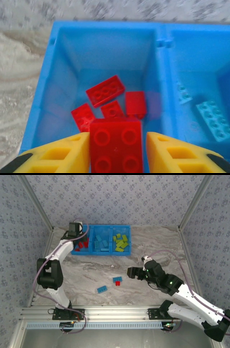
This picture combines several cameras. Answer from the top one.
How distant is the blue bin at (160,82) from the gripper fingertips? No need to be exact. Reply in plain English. The distance separating the blue bin at (160,82) from the fingertips is 4 inches.
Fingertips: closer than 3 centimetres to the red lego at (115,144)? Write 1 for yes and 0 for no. 1
